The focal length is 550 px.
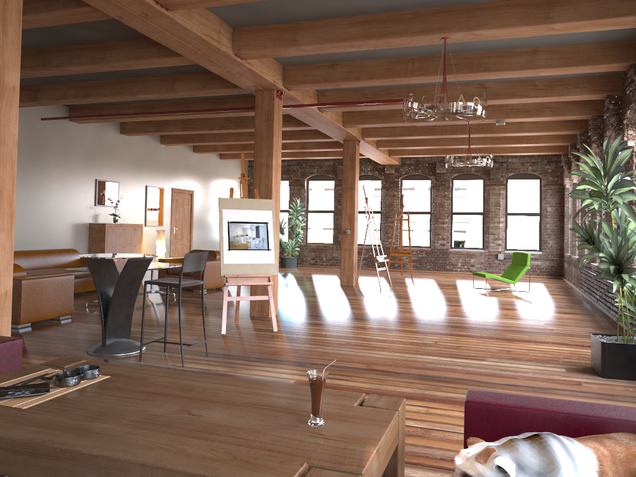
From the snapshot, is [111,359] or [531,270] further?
[531,270]

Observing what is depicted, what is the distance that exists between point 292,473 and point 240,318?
5.84 m

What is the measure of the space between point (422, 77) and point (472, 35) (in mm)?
1562

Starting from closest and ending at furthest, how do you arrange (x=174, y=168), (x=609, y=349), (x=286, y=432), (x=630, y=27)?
(x=286, y=432) < (x=609, y=349) < (x=630, y=27) < (x=174, y=168)

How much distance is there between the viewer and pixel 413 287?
38.3ft

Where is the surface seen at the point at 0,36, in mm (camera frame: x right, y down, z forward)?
(-1950, -1081, 3377)

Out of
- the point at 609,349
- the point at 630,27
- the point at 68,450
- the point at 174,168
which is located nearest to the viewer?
the point at 68,450

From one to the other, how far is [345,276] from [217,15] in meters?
7.03

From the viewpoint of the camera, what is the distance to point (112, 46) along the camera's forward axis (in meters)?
6.52

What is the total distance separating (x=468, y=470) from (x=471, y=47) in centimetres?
574

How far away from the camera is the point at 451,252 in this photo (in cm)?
1565

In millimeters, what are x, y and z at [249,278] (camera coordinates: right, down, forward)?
(-808, 771, 6478)

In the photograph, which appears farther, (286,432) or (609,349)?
(609,349)

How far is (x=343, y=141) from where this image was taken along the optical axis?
1170cm

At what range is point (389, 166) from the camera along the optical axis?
1606cm

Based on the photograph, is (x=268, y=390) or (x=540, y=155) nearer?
(x=268, y=390)

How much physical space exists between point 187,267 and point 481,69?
4.18m

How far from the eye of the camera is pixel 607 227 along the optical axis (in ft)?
16.7

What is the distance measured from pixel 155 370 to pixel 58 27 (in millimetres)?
4974

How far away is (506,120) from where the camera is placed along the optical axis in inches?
369

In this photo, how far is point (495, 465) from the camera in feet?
5.14

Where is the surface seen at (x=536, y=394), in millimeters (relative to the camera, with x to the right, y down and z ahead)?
(1667, 1382, 4202)

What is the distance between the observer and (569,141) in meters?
11.7
